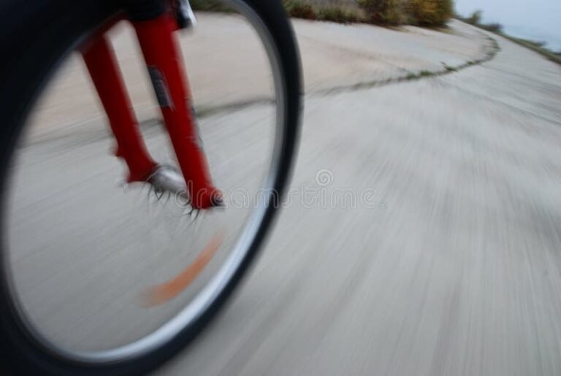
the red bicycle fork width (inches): 4.4
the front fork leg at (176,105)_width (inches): 1.5
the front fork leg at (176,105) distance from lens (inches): 32.8
